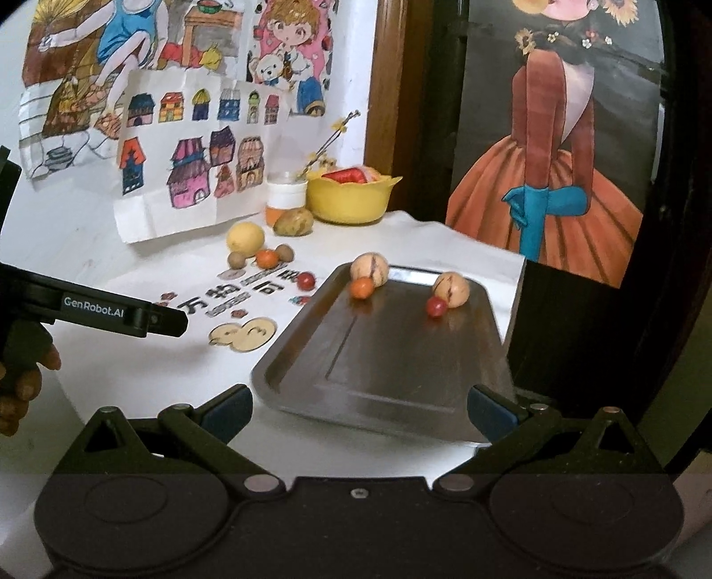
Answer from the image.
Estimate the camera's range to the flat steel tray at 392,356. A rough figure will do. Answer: ~31 cm.
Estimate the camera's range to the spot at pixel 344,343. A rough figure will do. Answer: ~32 cm.
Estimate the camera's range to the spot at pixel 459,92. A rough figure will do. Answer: ~77 cm.
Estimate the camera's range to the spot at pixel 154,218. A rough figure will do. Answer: ~42 cm.
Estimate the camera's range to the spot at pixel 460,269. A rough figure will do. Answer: ~52 cm.
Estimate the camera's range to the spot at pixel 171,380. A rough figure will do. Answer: ~25 cm.
